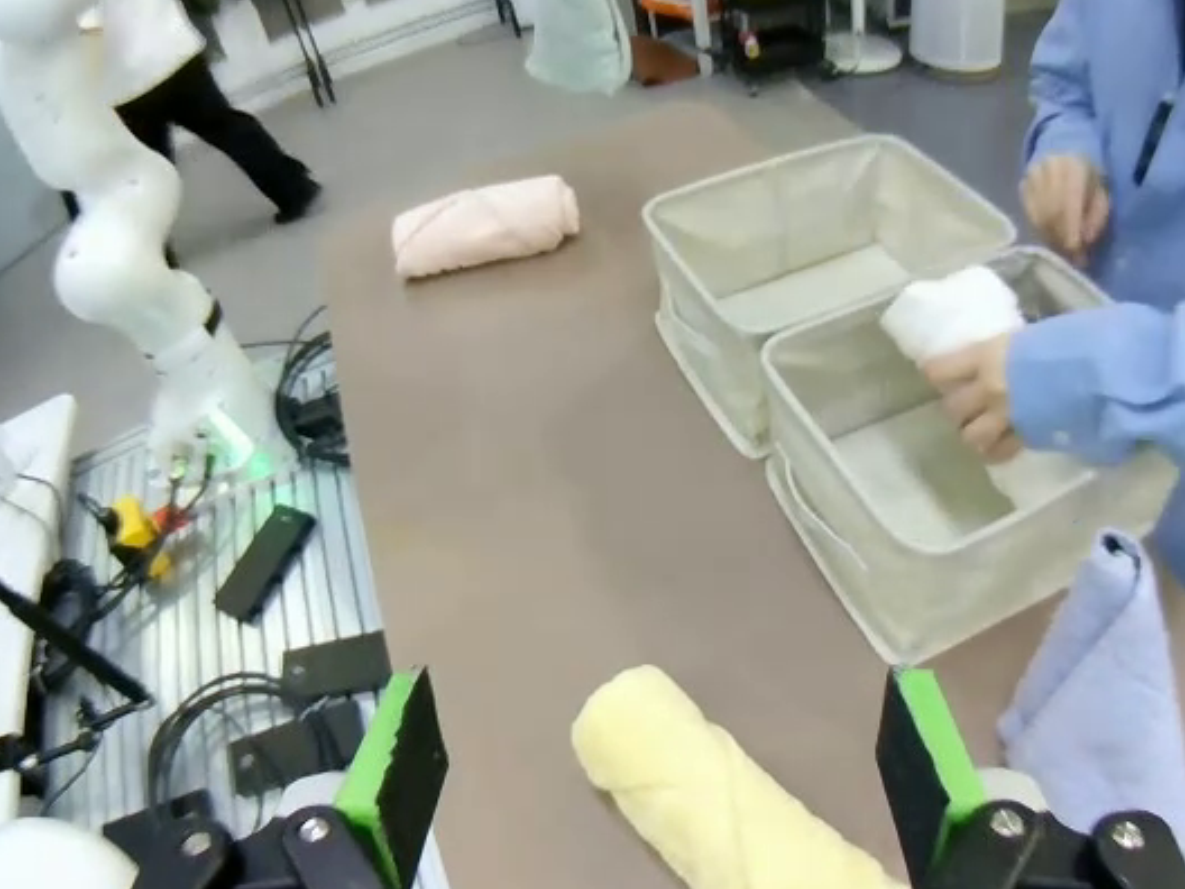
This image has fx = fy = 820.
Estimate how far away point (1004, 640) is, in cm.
55.5
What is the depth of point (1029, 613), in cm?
56.4
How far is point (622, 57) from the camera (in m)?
0.701
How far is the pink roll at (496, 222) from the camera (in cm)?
96.0
